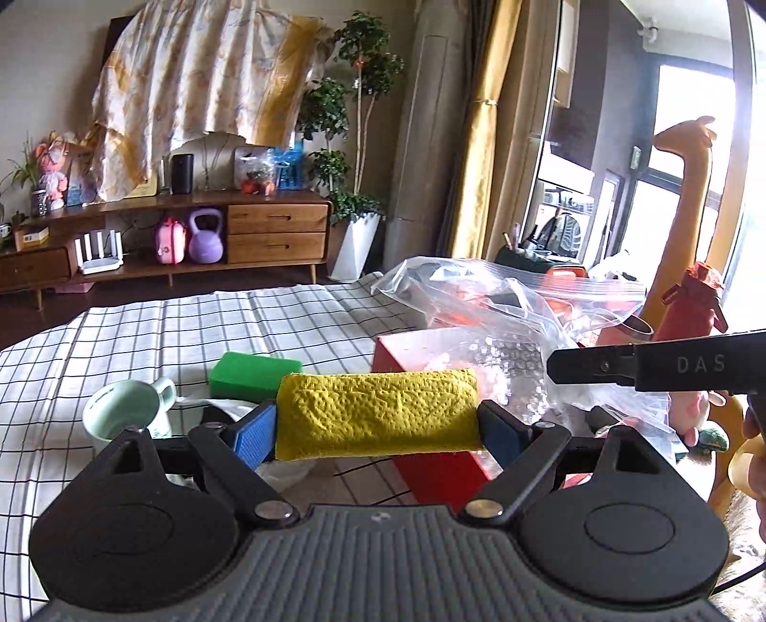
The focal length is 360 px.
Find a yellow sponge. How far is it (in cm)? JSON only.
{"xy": [411, 411], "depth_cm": 13.6}
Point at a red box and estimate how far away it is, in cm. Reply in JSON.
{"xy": [450, 480], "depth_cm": 26.9}
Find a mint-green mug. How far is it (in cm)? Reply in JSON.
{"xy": [120, 405], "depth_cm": 29.6}
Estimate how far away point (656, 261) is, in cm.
227.3
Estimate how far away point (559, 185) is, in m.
1.902
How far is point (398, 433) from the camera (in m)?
0.131
